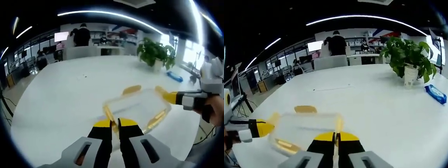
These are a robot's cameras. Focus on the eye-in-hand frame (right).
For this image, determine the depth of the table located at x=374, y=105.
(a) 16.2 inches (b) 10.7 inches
b
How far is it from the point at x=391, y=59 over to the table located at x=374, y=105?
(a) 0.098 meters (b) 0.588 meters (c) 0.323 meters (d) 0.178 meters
c
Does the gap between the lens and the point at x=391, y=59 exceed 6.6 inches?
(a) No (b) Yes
b
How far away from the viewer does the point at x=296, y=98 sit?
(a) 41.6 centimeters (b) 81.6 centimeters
a
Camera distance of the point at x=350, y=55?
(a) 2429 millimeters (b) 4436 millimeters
a
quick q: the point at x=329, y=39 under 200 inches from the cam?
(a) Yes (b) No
a
